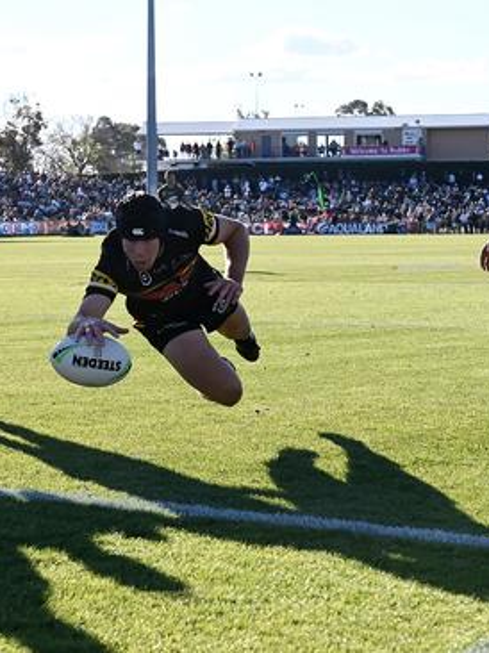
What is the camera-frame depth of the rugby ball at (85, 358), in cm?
649.2
